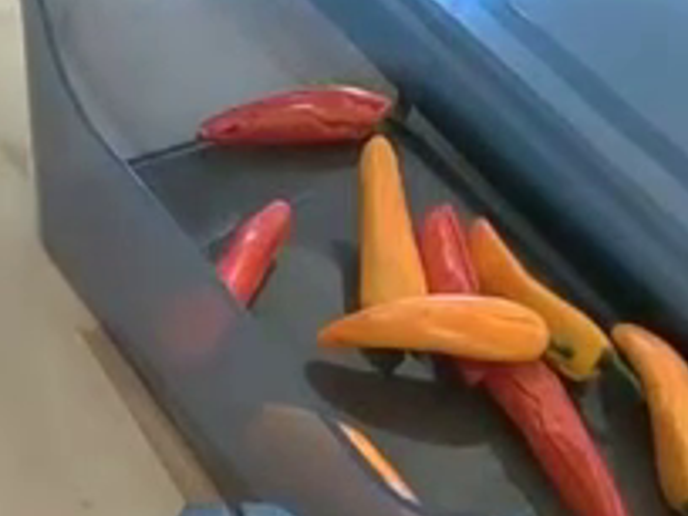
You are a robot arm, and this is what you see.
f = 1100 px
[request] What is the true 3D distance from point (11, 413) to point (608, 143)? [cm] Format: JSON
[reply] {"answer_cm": 17.1}
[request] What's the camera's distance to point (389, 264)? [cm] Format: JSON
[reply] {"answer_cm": 28.0}
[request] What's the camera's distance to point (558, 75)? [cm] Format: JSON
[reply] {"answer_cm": 31.5}
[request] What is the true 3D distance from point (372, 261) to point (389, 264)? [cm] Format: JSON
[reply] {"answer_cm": 0.5}
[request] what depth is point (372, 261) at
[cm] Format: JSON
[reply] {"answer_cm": 28.2}
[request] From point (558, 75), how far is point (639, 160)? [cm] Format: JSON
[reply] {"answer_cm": 3.2}
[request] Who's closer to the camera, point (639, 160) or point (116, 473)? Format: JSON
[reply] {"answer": "point (116, 473)"}
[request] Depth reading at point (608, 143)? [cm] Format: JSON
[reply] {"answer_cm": 31.0}
